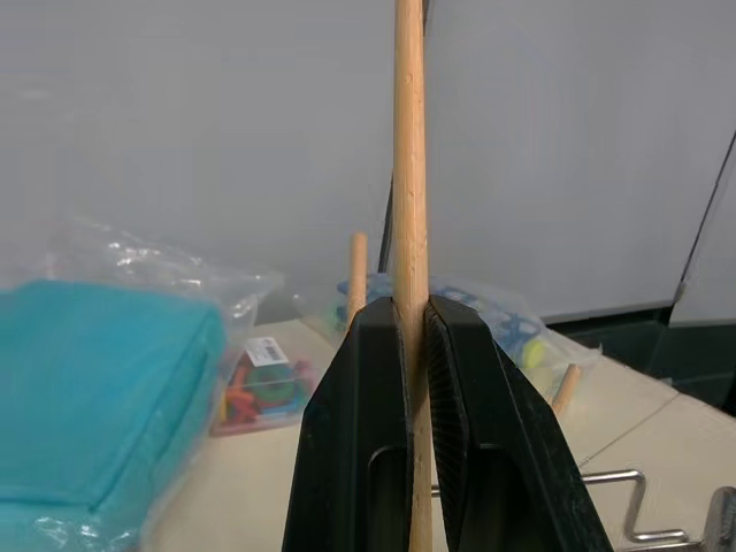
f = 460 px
In this photo, of pixel column 313, row 365 and pixel column 158, row 408, the one closer to the camera is pixel column 158, row 408.
Pixel column 59, row 527 lies at roughly 235 mm from the camera.
The estimated depth of pixel column 386, row 382 from the camera is 66 mm.
